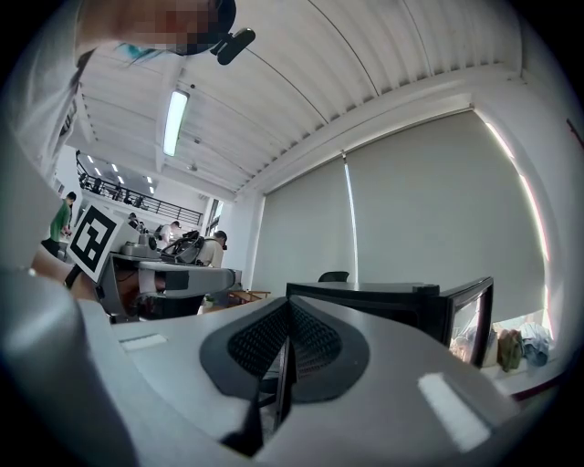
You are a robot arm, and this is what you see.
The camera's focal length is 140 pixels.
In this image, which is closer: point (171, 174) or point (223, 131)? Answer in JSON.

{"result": "point (223, 131)"}

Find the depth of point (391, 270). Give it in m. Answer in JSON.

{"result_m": 1.0}

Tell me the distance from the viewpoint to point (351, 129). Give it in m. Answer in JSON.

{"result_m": 1.3}

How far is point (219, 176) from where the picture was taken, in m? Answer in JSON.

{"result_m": 2.6}

